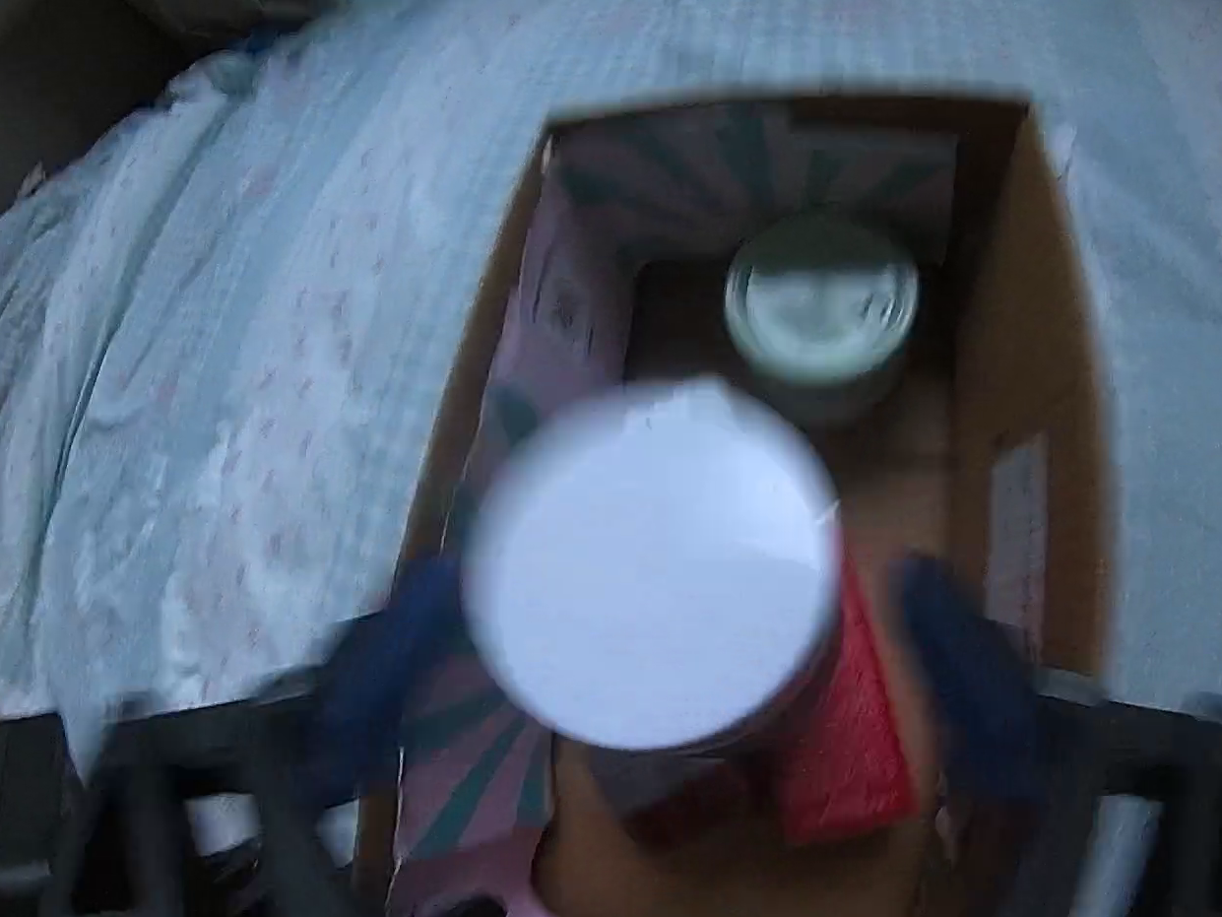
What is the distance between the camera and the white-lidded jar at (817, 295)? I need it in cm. 19.4 centimeters.
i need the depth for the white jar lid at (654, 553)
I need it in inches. 3.1 inches from the camera.
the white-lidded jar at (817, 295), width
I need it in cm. 6.3 centimeters
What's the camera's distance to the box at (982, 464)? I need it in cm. Maybe 17.1 centimeters.
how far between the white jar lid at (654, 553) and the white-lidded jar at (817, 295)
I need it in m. Close to 0.138 meters.
